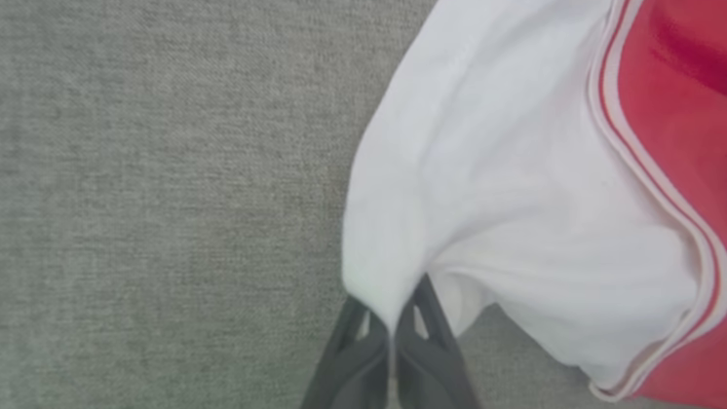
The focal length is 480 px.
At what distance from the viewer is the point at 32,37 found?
130 mm

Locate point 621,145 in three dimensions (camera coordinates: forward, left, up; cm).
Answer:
(14.8, -8.3, 1.9)

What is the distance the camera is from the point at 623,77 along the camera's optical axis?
0.156 metres

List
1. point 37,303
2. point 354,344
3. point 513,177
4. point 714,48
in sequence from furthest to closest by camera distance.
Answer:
point 714,48 → point 513,177 → point 37,303 → point 354,344

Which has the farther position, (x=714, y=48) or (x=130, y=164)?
(x=714, y=48)

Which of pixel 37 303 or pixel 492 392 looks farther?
pixel 492 392

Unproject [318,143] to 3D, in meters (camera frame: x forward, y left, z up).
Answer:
(0.141, 0.013, 0.017)

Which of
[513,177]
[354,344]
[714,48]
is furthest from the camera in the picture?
[714,48]

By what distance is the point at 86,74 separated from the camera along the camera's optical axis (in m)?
0.131

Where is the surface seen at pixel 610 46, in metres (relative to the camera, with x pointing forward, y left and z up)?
(0.153, -0.081, 0.053)

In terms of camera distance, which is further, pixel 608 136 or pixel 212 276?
pixel 608 136

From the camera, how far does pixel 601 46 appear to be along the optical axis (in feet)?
0.500

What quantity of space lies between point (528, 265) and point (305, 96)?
8.0 centimetres

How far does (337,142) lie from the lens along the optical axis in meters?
0.142

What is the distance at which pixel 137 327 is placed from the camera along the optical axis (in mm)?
123

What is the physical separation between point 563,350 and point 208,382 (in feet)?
0.343

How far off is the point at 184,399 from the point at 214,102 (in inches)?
3.12

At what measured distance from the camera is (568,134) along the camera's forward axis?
149 millimetres

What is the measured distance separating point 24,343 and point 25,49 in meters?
0.073

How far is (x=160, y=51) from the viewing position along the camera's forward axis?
0.136 meters

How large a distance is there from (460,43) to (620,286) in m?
0.087

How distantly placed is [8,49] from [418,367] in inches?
5.07

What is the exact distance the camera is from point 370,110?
147 mm
